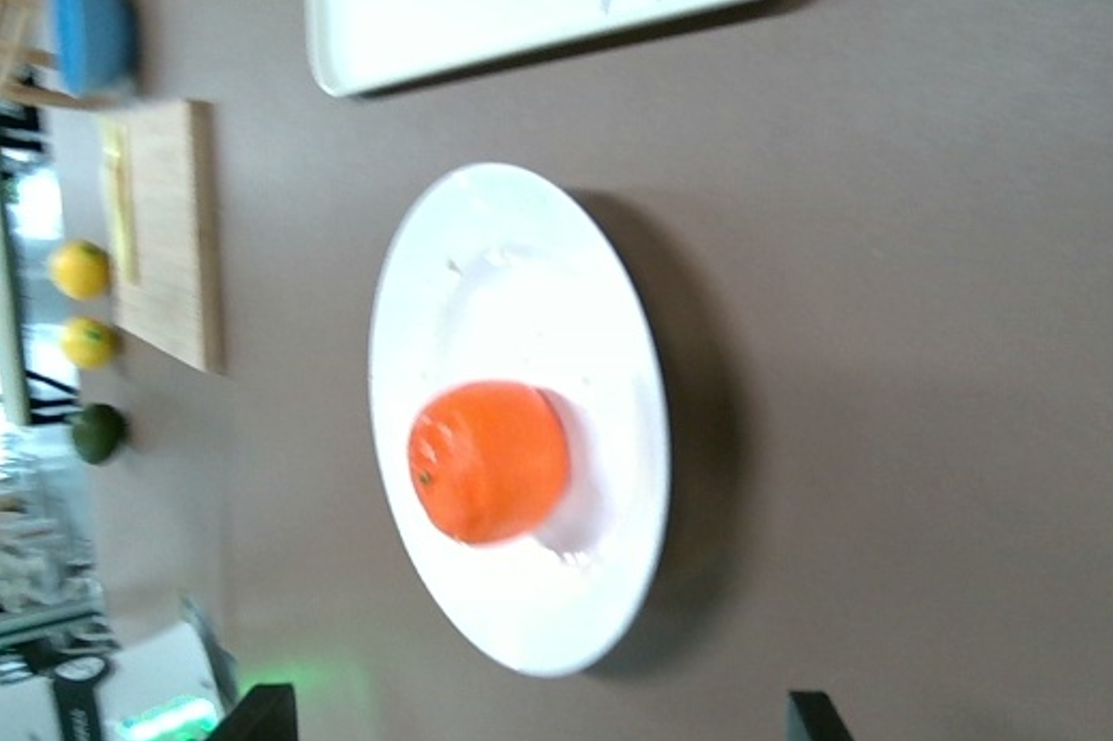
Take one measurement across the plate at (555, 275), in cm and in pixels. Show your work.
Actual size ≈ 22.1 cm
Opposite edges: (474, 164), (566, 674)
Size in pixels = √((566 - 474)² + (674 - 164)²) = 518 px
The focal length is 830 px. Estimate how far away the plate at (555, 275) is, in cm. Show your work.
Depth = focal length · actual size / size in pixels = 830 · 22.1 / 518 = 35.4 cm
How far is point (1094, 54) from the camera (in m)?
0.207
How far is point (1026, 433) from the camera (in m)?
0.229
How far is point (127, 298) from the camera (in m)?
0.944
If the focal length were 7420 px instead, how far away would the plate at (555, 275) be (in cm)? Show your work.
Depth = focal length · actual size / size in pixels = 7420 · 22.1 / 518 = 316.6 cm
